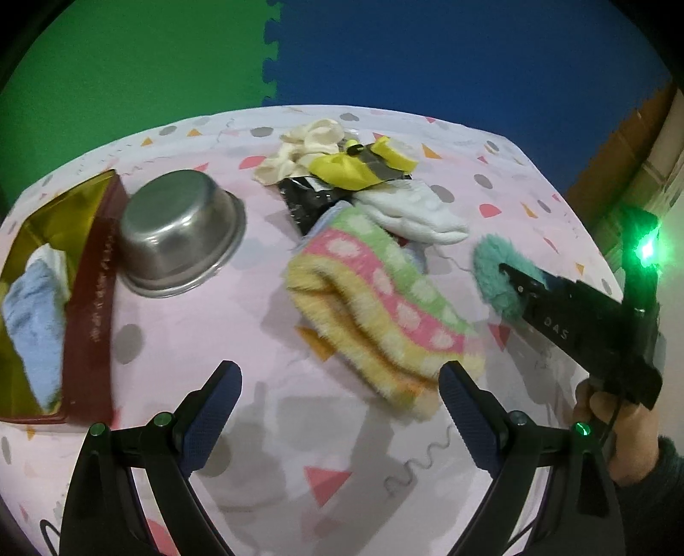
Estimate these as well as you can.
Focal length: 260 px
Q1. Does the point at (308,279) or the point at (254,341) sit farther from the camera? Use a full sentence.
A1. Checking the point at (308,279) against the point at (254,341), the farther from the camera turns out to be the point at (254,341).

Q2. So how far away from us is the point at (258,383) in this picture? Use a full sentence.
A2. Seen from the camera, the point at (258,383) lies at a depth of 14.9cm.

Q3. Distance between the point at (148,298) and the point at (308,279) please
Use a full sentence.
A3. The point at (148,298) and the point at (308,279) sit about 13.8cm from each other.

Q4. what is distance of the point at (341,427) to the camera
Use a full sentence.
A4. The point at (341,427) is at a depth of 14.2cm.

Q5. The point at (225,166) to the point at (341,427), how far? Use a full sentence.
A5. distance from the point at (225,166) to the point at (341,427) is roughly 28.1cm

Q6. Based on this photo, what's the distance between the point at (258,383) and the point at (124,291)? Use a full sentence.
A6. The actual distance between the point at (258,383) and the point at (124,291) is close to 14.1cm.

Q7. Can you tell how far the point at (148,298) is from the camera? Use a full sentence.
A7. The depth of the point at (148,298) is 16.5cm.

